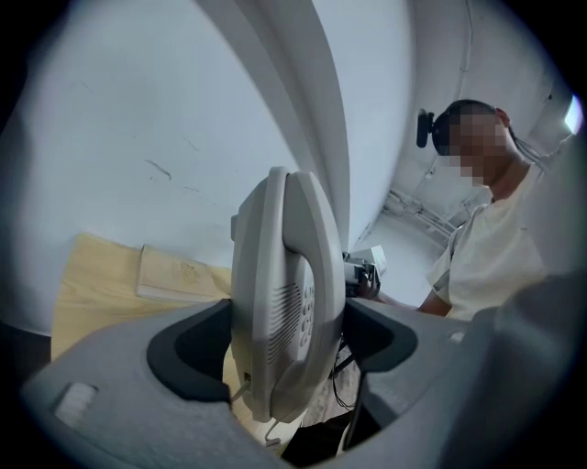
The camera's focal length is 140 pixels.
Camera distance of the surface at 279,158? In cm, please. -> The depth is 51.3 centimeters.
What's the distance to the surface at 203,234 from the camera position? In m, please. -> The surface at 203,234 sits about 0.449 meters away.
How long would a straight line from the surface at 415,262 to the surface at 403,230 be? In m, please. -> About 0.831 meters apart.
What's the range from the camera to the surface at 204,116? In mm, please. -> Its depth is about 259 millimeters.
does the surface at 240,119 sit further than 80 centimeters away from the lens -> nope
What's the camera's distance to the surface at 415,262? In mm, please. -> 2552 millimeters or so.
